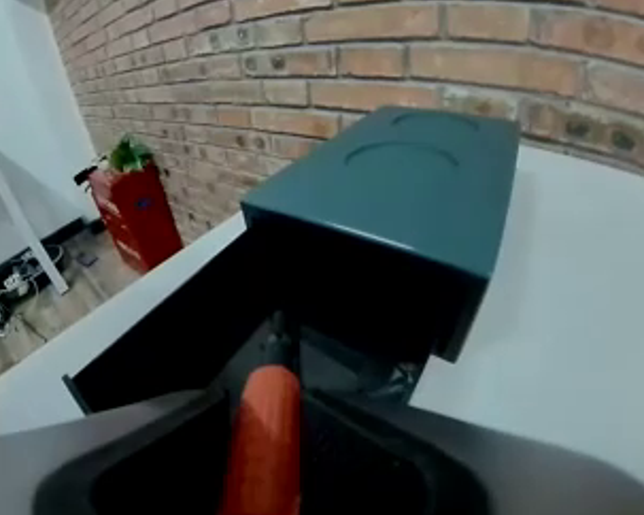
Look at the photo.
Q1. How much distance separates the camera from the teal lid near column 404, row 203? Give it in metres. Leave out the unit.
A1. 0.178

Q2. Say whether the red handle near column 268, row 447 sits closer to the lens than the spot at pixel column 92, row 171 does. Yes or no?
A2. yes

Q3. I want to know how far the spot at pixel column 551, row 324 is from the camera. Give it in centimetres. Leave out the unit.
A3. 18.7

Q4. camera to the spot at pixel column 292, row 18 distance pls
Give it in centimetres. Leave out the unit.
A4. 46.8

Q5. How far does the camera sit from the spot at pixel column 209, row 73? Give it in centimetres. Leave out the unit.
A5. 64.7

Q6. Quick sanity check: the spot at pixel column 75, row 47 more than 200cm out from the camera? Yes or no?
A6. no

